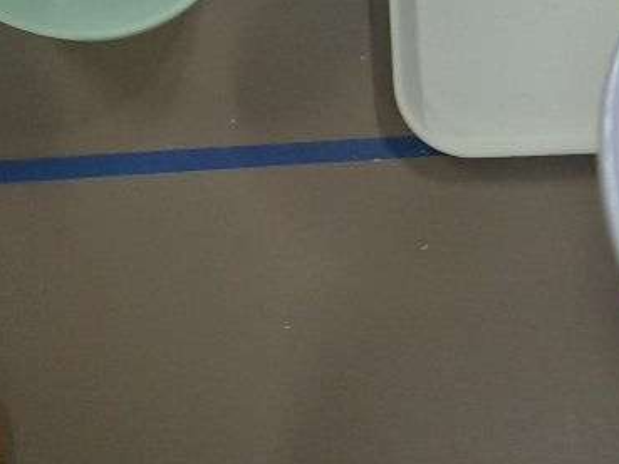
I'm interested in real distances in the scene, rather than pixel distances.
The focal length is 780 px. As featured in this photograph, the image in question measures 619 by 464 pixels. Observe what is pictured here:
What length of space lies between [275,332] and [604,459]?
0.530 feet

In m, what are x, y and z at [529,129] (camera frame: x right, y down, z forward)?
(0.100, -0.047, 0.356)

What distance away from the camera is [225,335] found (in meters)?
0.35

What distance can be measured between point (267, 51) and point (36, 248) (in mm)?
134

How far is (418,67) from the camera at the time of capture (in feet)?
1.15

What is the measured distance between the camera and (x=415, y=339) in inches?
14.00

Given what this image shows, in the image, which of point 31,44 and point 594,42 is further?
point 594,42

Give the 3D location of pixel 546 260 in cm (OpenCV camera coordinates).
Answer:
(10.9, 1.3, 36.2)

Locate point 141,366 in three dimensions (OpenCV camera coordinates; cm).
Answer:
(-7.3, 5.8, 34.1)

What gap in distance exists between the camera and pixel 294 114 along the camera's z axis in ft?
1.14

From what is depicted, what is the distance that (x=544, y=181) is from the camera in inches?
14.23

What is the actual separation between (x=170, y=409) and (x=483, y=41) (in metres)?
0.22

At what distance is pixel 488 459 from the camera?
359mm

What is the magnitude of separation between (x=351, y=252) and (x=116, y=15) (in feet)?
0.48

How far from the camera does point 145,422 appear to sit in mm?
341

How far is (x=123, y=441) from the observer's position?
0.34 metres

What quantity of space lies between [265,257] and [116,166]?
7.7 cm

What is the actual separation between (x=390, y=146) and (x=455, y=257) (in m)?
0.06

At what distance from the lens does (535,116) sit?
357 millimetres
